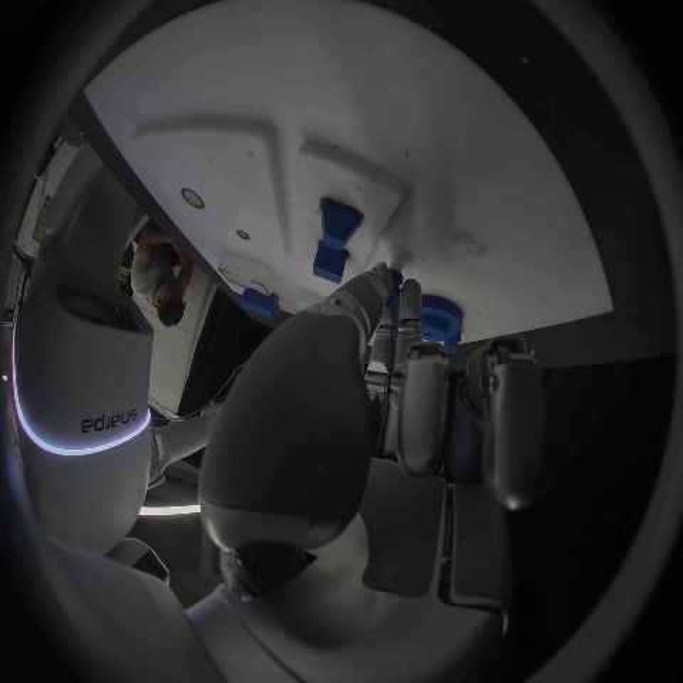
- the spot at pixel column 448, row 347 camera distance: 199 millimetres
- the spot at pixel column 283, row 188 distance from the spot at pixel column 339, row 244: 51 millimetres
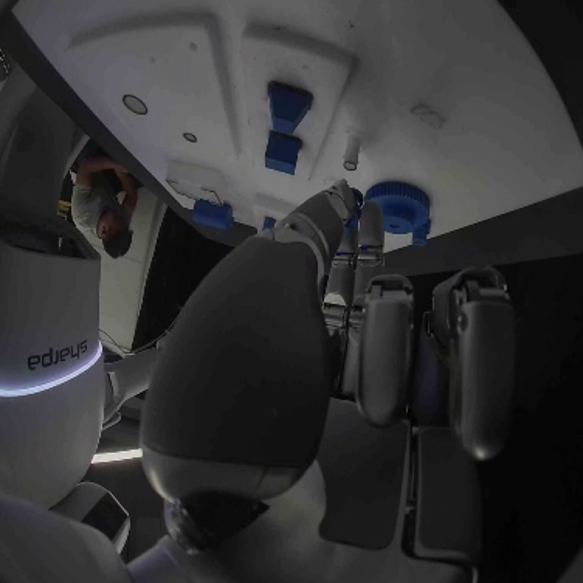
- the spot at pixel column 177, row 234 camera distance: 1512 millimetres
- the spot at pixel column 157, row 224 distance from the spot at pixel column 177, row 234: 186 millimetres
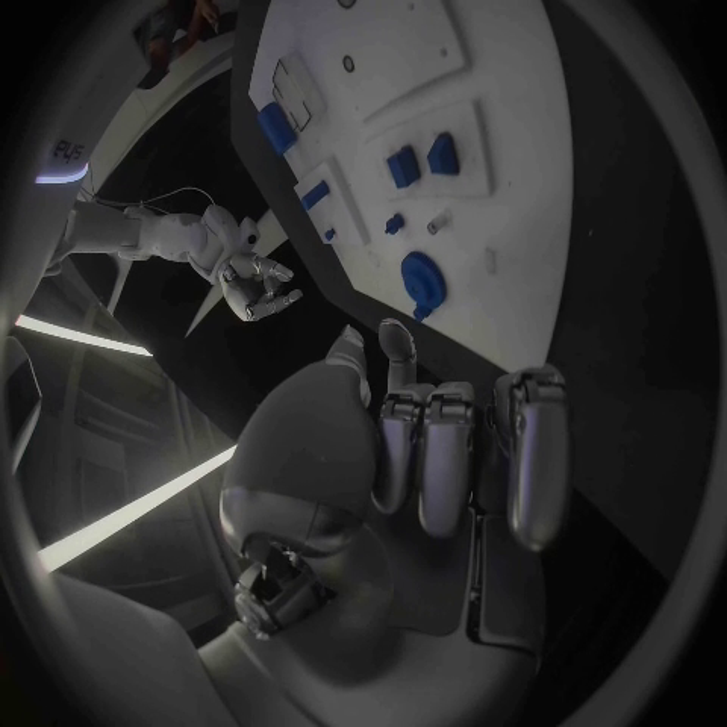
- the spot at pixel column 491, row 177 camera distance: 99 millimetres
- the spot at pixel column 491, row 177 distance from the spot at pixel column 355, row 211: 184 millimetres
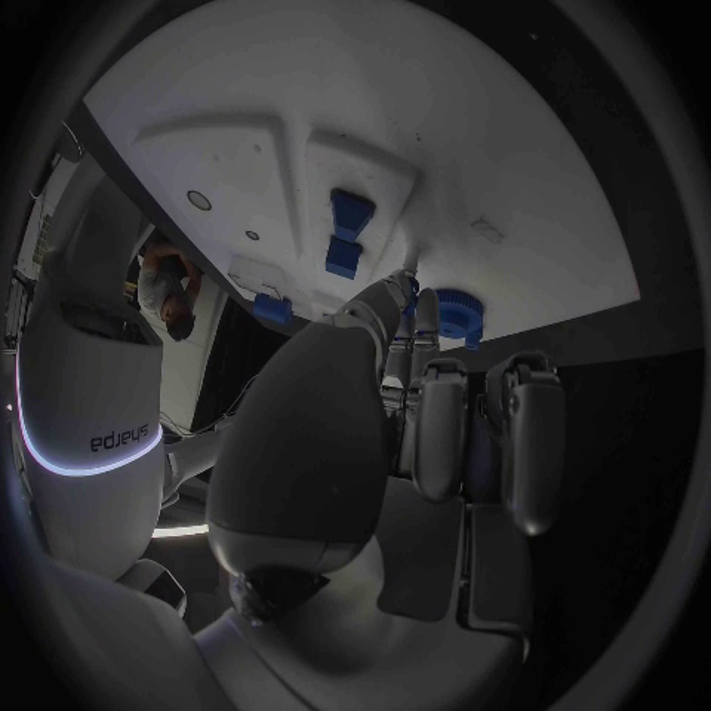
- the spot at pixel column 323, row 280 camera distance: 218 millimetres
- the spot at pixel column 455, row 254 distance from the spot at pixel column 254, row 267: 211 millimetres
